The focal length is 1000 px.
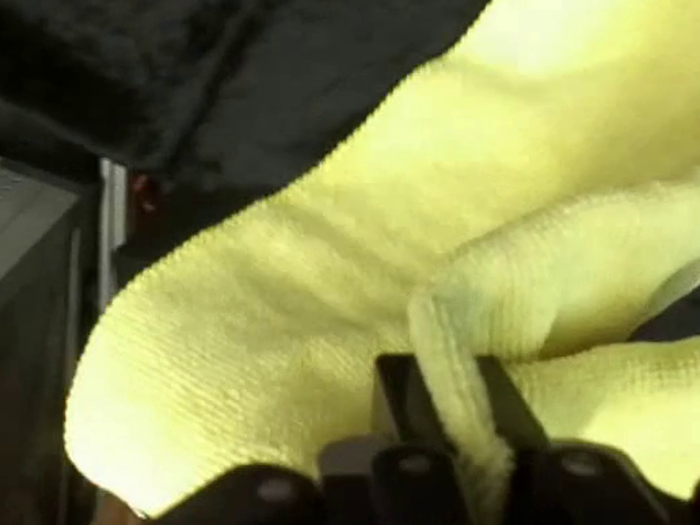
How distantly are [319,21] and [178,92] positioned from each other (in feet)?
0.213

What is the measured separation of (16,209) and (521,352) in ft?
4.287

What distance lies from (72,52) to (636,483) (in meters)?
0.313

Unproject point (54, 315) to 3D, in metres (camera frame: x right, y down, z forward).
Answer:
(-0.455, 0.082, 1.498)

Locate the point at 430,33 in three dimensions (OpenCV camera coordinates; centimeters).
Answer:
(2.7, -7.8, 34.6)

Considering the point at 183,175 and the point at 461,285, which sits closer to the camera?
the point at 461,285

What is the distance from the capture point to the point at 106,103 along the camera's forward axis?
0.388m

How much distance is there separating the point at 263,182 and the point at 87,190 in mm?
1127

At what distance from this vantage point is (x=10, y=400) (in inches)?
56.54

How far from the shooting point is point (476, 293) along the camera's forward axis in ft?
0.544

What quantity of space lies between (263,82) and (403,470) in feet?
0.878

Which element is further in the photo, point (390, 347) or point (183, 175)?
point (183, 175)

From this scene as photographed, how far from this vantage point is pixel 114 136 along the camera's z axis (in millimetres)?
390

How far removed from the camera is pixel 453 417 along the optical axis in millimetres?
147

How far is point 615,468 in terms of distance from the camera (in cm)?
13.1

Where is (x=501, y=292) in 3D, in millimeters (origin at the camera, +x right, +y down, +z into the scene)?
(25, 5, 169)

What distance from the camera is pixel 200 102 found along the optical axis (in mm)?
382

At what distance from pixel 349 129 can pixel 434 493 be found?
265 millimetres

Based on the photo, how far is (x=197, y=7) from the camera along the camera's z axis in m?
0.364

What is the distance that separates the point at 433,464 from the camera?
12.8 centimetres
